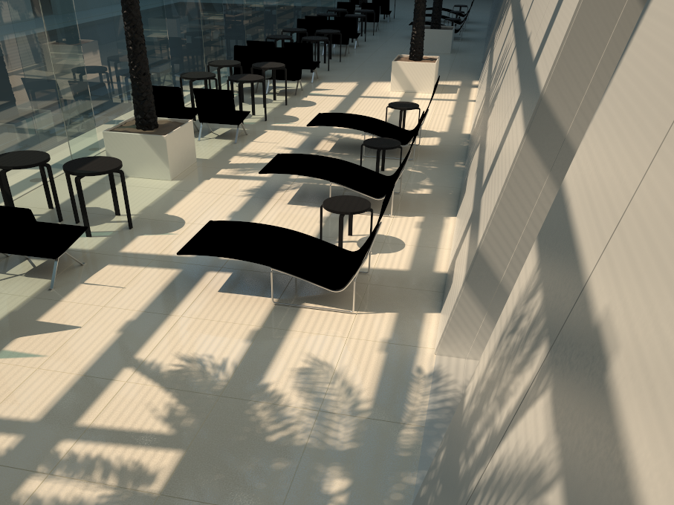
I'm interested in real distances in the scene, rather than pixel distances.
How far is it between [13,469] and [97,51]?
8328 millimetres

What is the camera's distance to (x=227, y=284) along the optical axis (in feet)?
22.6

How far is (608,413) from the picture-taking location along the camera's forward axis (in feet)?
4.90

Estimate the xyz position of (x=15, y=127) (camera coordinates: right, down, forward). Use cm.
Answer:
(-432, -165, 907)

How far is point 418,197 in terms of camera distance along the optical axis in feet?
31.1

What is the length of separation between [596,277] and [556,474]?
0.63 metres

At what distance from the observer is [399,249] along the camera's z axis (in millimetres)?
7789

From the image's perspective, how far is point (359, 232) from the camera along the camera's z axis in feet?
27.0

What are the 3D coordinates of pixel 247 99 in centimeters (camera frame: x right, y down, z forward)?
(-199, -331, 1511)

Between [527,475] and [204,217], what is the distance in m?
7.20

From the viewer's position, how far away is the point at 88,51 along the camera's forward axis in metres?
10.7

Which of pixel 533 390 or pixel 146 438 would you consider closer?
pixel 533 390

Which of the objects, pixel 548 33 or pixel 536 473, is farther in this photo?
pixel 548 33

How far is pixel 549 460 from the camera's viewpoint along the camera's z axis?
69.4 inches

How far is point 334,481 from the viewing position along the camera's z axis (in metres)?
4.21

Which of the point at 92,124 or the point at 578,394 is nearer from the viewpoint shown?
the point at 578,394

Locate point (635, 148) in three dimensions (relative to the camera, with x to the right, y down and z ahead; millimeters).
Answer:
(908, -308, 2087)

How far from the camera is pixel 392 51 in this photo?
21609 millimetres

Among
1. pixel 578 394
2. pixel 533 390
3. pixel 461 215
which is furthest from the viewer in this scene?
pixel 461 215

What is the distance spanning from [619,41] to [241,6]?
1417 cm

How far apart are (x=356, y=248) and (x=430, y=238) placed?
0.97 m

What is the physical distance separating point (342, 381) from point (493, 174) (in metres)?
2.30

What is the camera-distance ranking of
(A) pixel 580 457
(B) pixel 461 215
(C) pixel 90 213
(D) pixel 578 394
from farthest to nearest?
(C) pixel 90 213
(B) pixel 461 215
(D) pixel 578 394
(A) pixel 580 457
